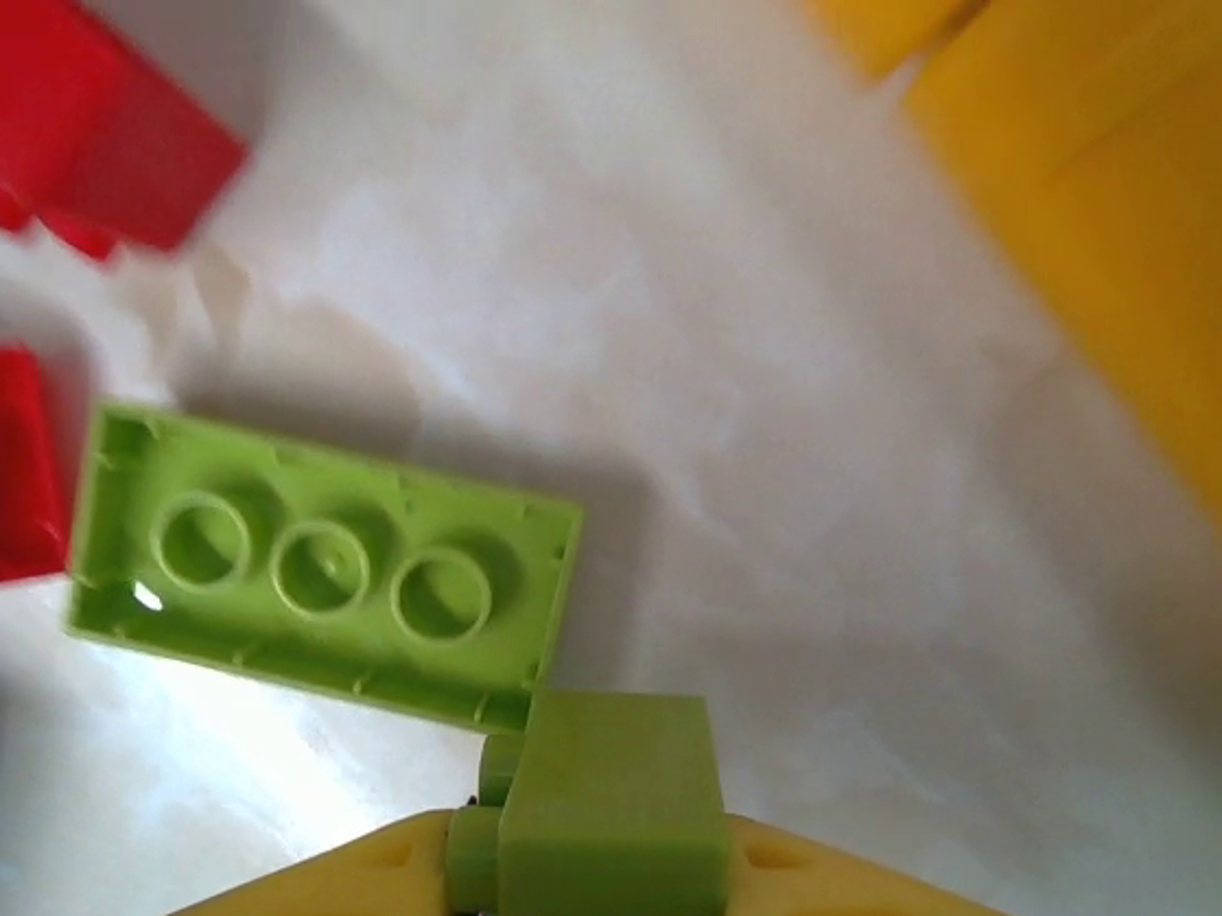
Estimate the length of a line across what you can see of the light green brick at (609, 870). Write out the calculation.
Actual size ≈ 1.9 cm
Edge pixels: (497, 870), (726, 870)
Size in pixels = 726 - 497 = 229 px
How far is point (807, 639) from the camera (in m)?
0.123
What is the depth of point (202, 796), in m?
0.129
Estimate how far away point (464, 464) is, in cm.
12.2
